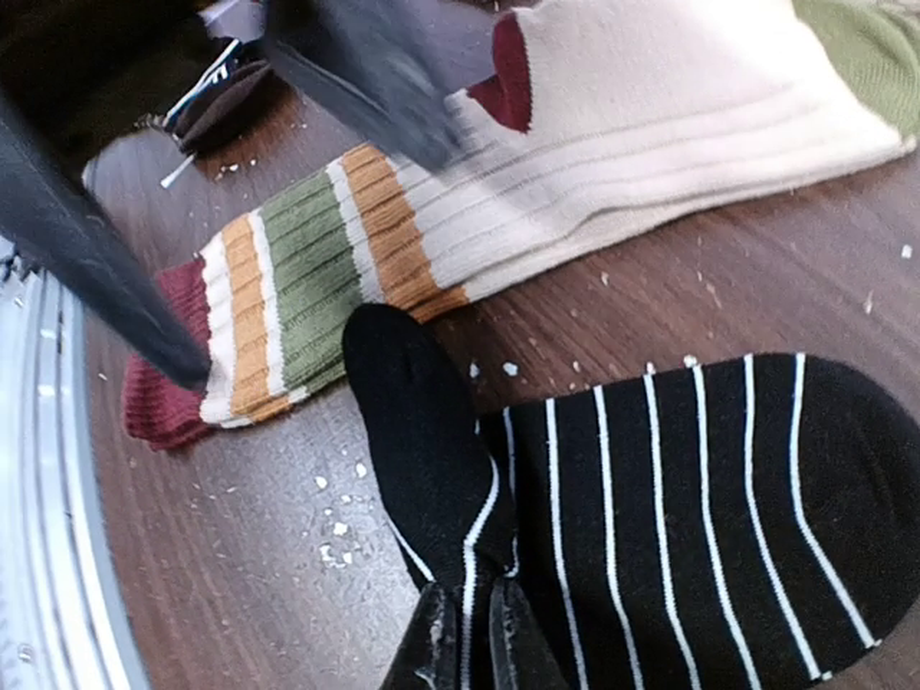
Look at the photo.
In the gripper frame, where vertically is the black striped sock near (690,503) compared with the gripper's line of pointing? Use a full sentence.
In the end effector frame, the vertical misalignment between the approach axis and the black striped sock near (690,503) is 1.8 centimeters up.

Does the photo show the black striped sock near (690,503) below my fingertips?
No.

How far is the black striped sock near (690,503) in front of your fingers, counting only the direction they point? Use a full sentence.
The forward offset of the black striped sock near (690,503) from the gripper's fingertips along the gripper's pointing direction is 0.9 centimeters.

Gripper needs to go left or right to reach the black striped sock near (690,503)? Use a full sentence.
Aligning the TCP with the black striped sock near (690,503) requires a shift to the right.

